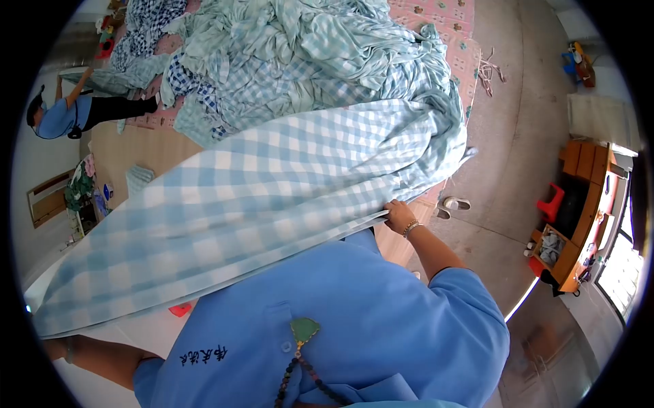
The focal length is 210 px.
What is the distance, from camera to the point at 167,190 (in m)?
0.245

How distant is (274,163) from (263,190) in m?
0.098

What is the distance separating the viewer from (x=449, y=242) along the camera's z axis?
1.555 meters

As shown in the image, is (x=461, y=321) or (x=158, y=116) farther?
(x=158, y=116)

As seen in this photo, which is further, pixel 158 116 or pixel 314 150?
pixel 158 116

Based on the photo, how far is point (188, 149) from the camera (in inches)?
57.22

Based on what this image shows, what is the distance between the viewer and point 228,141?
0.363m

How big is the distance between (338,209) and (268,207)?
0.149 metres

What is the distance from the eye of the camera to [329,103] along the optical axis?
3.535 ft

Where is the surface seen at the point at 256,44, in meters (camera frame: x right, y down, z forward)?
(-0.369, -0.814, 0.783)

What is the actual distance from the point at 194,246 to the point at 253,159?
24.1 cm

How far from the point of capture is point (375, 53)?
2.504ft

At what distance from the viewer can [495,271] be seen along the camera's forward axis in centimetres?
157.5

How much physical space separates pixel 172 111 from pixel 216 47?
787mm

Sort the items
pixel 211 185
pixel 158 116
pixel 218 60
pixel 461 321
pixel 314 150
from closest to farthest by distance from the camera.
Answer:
1. pixel 461 321
2. pixel 211 185
3. pixel 314 150
4. pixel 218 60
5. pixel 158 116

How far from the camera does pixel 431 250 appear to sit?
442 millimetres

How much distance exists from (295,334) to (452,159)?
3.979 feet

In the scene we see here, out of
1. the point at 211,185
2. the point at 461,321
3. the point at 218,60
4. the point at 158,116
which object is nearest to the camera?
the point at 461,321

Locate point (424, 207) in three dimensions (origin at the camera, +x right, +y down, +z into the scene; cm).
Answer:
(61.0, 2.0, 124.8)

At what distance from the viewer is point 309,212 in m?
0.385

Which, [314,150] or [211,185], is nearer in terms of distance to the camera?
[211,185]

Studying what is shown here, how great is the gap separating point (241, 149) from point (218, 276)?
272 millimetres

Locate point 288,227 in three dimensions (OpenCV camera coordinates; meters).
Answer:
(-0.068, 0.038, 0.343)
